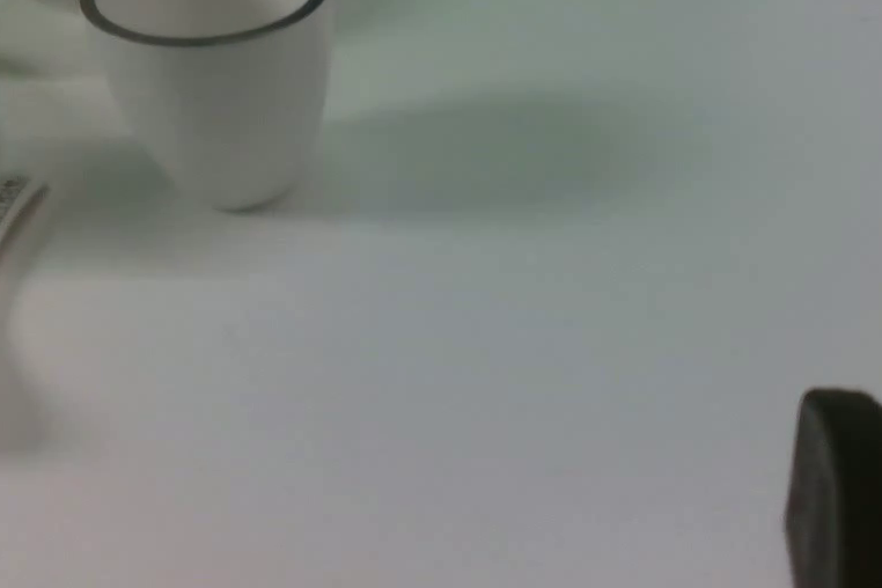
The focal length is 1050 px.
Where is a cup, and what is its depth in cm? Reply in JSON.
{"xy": [207, 10], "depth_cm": 37.7}
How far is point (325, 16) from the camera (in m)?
0.34
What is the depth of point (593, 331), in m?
0.33
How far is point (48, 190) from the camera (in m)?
0.38
